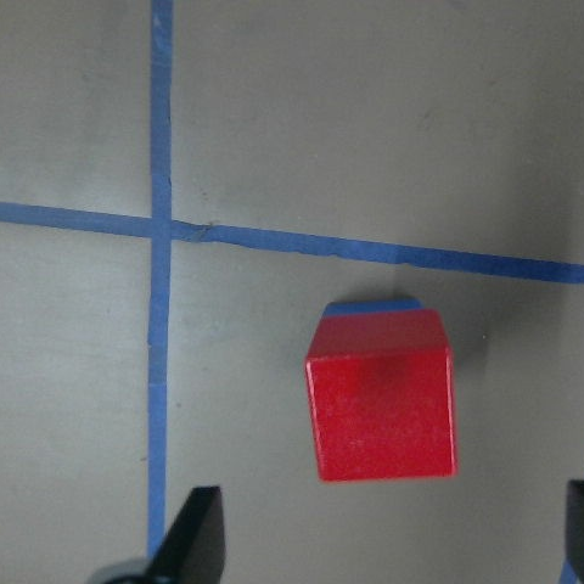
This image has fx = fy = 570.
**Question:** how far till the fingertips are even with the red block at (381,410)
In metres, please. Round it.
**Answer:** About 0.03 metres

